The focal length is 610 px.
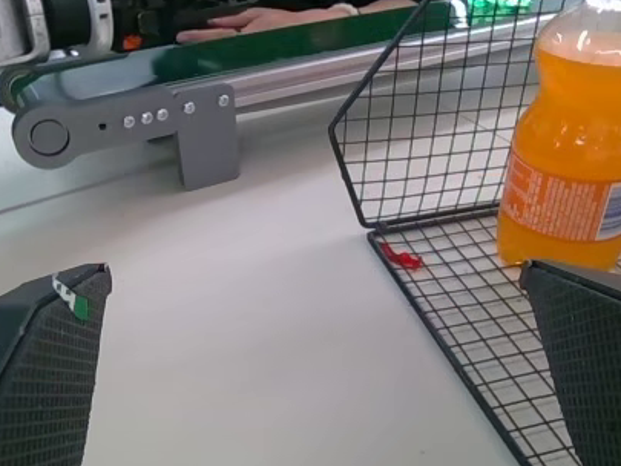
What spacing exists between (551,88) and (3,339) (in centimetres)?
26.7

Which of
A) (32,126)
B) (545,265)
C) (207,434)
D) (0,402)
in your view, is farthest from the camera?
(32,126)

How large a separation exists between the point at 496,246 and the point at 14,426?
0.314 m

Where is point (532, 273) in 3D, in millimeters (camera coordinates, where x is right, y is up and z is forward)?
(36, -7, 101)

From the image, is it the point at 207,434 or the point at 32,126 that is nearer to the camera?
the point at 207,434

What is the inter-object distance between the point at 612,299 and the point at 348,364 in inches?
7.91

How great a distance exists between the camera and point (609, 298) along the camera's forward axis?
8.1 centimetres

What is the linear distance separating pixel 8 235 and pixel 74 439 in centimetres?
32.8

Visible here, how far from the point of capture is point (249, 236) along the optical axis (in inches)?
14.31

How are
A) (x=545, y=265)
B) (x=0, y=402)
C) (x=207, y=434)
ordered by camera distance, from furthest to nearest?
(x=207, y=434)
(x=545, y=265)
(x=0, y=402)

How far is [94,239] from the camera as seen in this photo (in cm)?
36.2

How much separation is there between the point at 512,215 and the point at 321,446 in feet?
0.509

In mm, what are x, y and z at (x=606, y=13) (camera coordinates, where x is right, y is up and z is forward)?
(121, 91, 259)

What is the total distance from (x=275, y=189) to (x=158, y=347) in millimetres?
161

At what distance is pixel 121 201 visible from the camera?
0.402 metres

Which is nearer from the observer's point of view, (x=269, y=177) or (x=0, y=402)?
(x=0, y=402)

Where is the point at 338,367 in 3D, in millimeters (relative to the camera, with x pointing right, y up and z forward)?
(12, -60, 272)

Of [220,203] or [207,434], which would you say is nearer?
[207,434]

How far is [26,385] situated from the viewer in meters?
0.065

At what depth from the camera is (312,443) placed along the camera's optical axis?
0.777ft

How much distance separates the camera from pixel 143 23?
0.391 m

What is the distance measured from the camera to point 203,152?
403mm

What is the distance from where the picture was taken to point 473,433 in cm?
24.2
